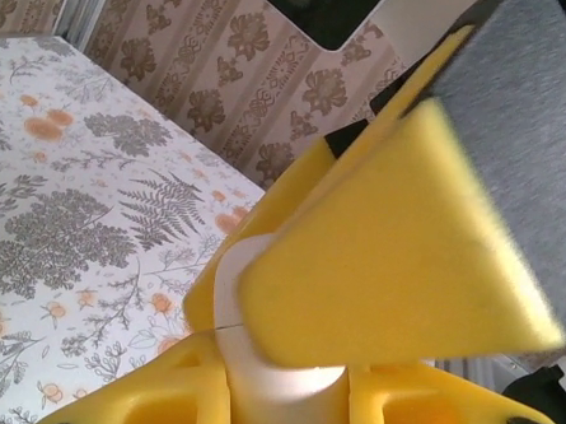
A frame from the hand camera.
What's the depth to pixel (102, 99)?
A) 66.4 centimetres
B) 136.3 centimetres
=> A)
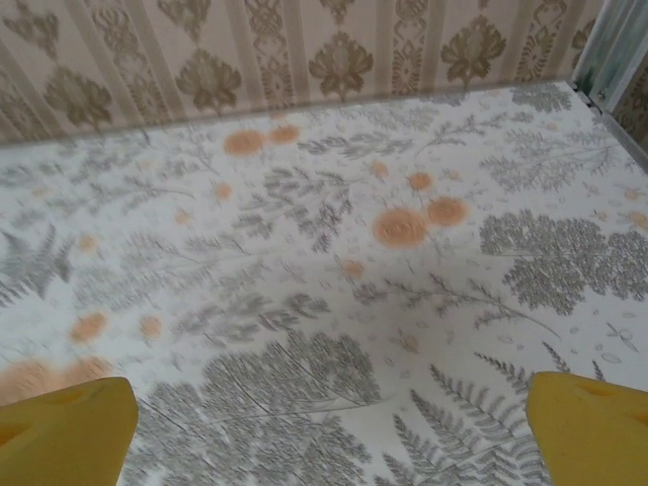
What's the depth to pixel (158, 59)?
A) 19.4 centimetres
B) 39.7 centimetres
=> B)
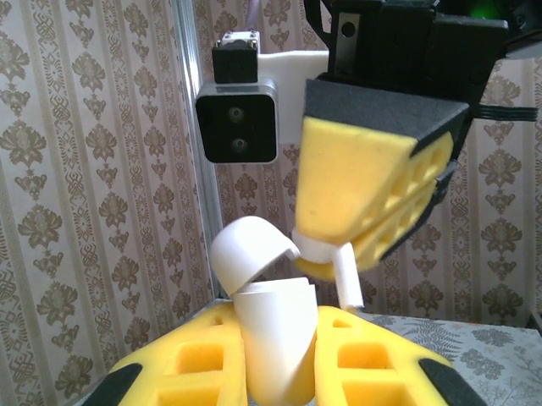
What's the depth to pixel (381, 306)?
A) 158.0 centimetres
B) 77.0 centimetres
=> B)
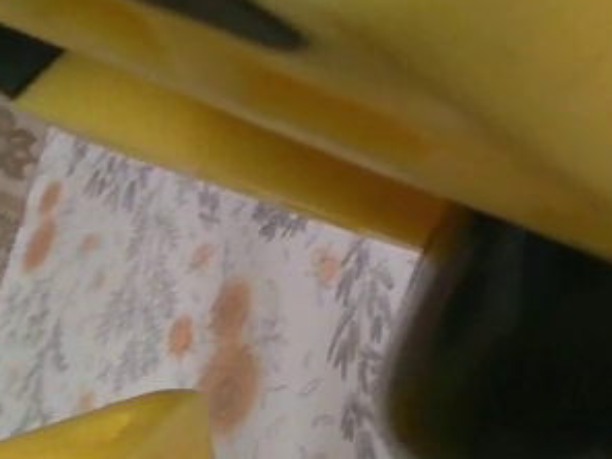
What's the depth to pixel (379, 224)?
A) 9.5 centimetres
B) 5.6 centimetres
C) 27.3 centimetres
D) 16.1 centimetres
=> A)
